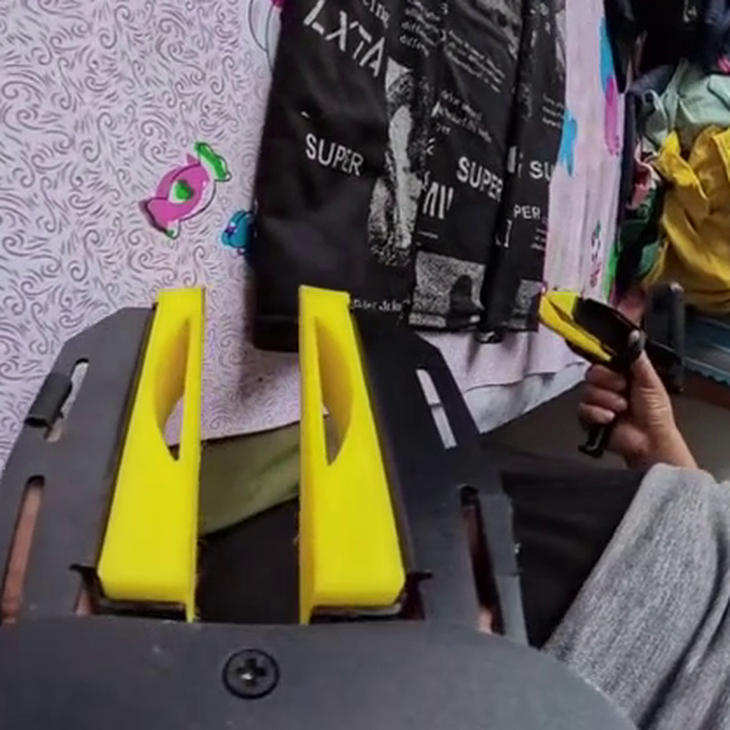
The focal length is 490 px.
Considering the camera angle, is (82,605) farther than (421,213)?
No

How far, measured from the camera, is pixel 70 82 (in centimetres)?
11.2

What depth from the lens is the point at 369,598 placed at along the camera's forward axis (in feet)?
0.223

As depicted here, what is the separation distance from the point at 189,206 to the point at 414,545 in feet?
0.470

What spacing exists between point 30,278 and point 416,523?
0.407 ft

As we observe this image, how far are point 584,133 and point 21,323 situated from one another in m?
0.667

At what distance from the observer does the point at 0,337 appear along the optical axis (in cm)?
11.6

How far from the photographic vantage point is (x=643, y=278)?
1.024 m

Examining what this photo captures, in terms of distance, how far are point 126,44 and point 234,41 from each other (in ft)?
0.161

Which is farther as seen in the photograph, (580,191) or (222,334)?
(580,191)

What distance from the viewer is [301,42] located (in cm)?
16.7

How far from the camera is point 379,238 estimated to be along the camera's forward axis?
232 millimetres

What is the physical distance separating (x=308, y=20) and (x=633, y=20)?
0.784 metres

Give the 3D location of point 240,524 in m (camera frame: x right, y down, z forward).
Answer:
(-0.065, 0.089, 0.258)

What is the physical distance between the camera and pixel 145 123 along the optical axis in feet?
0.453

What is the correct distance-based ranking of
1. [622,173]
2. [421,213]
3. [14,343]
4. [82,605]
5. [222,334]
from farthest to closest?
[622,173] → [421,213] → [222,334] → [14,343] → [82,605]

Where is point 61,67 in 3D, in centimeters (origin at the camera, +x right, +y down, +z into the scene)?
(-8.6, -8.9, 10.9)

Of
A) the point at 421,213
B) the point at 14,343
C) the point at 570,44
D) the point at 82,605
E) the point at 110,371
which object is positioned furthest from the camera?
the point at 570,44

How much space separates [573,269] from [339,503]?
0.644 meters

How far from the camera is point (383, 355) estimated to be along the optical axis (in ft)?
0.349

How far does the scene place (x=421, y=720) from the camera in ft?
0.162

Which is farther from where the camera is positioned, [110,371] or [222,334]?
[222,334]

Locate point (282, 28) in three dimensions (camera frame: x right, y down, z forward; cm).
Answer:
(-2.7, -13.4, 16.7)
